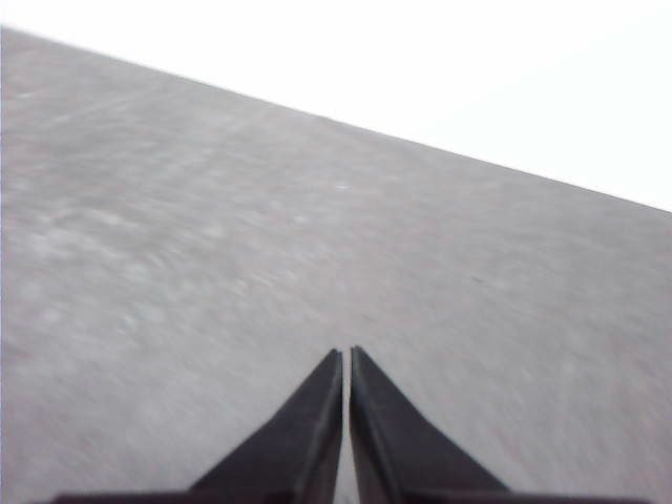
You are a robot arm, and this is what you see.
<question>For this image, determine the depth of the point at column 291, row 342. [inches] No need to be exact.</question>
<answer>The point at column 291, row 342 sits about 14 inches away.</answer>
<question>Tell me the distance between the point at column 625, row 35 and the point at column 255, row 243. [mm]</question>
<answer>I get 484 millimetres.</answer>
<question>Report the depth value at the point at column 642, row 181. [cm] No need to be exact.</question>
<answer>The depth is 63 centimetres.</answer>
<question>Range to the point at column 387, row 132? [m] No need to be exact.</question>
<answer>0.69 metres, roughly.</answer>
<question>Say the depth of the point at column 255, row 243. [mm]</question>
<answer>I'd say 441 millimetres.</answer>
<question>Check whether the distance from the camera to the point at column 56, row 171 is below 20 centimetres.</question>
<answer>no</answer>
